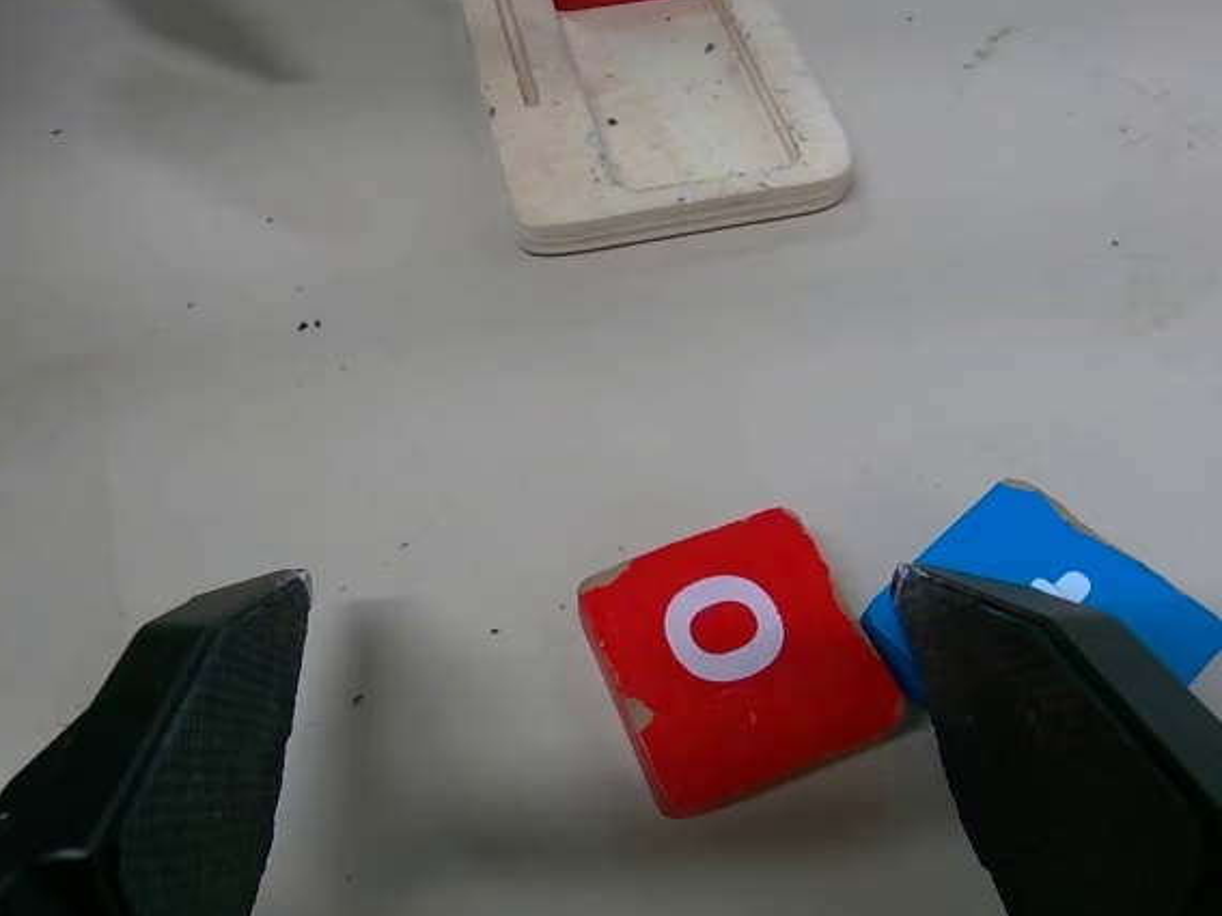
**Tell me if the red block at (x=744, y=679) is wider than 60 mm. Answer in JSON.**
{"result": false}

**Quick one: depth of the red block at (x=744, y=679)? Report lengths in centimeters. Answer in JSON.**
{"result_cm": 10.0}

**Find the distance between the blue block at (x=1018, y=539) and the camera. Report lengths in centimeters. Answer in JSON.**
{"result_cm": 10.6}

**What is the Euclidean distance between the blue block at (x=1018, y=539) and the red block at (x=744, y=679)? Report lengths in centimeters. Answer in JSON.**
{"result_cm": 4.0}

